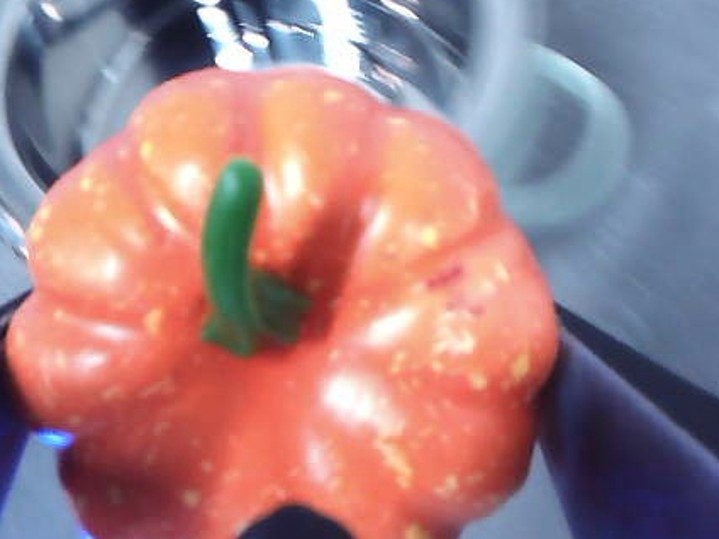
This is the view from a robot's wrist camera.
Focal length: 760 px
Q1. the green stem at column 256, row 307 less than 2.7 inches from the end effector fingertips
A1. yes

